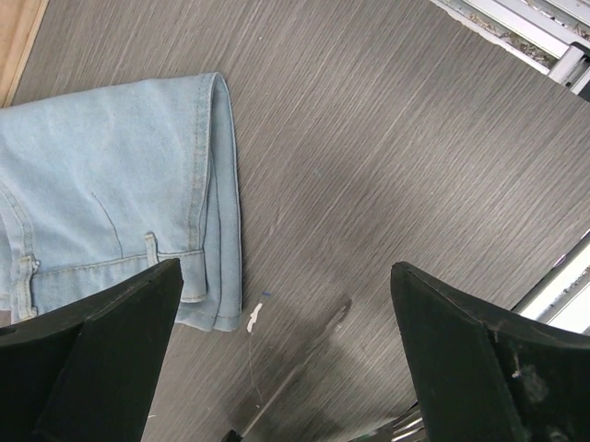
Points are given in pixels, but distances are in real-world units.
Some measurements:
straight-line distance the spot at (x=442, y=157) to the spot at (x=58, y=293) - 34.0 centimetres
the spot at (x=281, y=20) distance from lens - 27.2 centimetres
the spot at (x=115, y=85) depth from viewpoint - 29.9 centimetres
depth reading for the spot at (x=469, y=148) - 25.5 centimetres
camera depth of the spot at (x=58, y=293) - 32.0 centimetres
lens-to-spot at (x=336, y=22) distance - 26.3 centimetres
